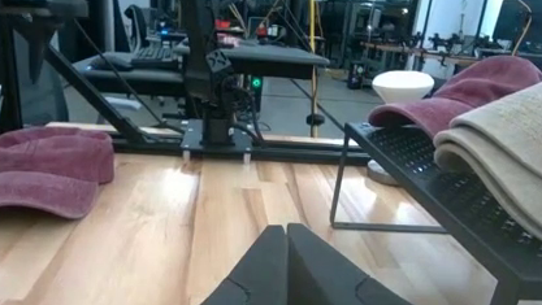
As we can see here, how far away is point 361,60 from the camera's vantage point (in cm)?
466.5

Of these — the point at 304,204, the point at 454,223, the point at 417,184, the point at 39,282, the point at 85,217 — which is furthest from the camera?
the point at 304,204

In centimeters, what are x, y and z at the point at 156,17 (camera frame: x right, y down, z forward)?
(-96.5, -113.3, 353.5)

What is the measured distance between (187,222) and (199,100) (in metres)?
0.298

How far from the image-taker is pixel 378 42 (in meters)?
4.675

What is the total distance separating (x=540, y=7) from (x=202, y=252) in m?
4.939

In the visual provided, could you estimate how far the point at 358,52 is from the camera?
4.676m

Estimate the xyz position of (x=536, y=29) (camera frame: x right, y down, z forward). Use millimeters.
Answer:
(2596, -1207, 4302)

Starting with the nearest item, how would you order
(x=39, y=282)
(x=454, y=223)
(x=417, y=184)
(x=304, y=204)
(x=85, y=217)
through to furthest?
1. (x=454, y=223)
2. (x=417, y=184)
3. (x=39, y=282)
4. (x=85, y=217)
5. (x=304, y=204)

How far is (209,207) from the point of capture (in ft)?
1.855

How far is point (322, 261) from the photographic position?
8.2cm

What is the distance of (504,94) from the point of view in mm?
433

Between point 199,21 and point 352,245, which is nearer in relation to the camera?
point 352,245

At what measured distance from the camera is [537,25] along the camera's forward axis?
4303mm

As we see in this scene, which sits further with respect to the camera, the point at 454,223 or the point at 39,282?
the point at 39,282

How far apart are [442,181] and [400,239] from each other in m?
0.220

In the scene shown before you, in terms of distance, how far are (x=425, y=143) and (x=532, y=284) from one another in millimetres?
236

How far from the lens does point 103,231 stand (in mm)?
473

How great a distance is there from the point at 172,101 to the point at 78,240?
2.909 feet

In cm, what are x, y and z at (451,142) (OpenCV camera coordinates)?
(12.1, -0.7, 29.0)

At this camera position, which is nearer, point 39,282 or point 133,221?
point 39,282

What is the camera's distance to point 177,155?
29.52 inches

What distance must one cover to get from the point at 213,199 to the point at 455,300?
32.4 centimetres
